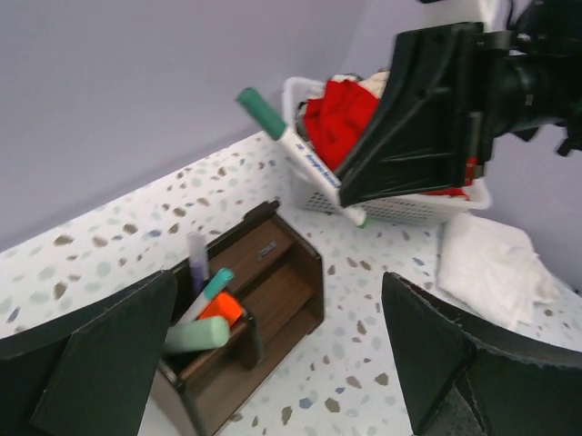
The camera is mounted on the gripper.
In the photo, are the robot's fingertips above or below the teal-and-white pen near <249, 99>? below
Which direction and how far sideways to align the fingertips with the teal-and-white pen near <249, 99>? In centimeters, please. left by 1.5 cm
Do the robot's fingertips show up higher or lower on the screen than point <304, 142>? lower
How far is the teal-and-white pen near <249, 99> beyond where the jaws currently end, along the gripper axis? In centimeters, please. roughly 8.7 cm
